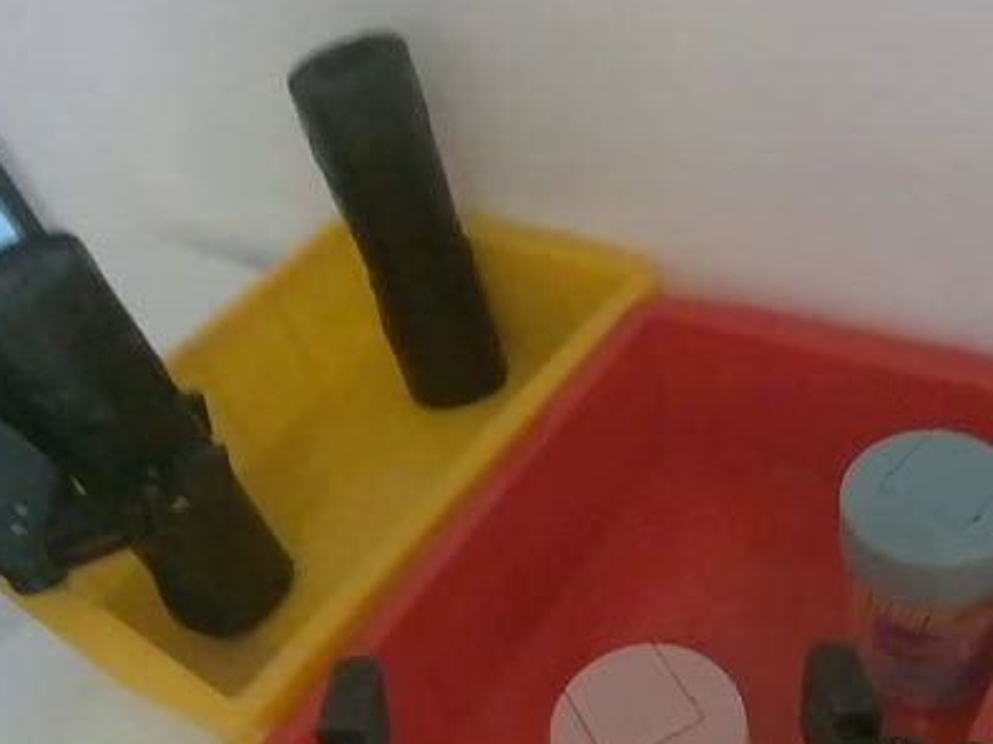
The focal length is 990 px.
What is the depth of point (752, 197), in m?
0.35
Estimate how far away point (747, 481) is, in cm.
38.9
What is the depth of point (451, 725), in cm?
33.7
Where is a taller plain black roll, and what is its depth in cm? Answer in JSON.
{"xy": [358, 91], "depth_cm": 34.9}
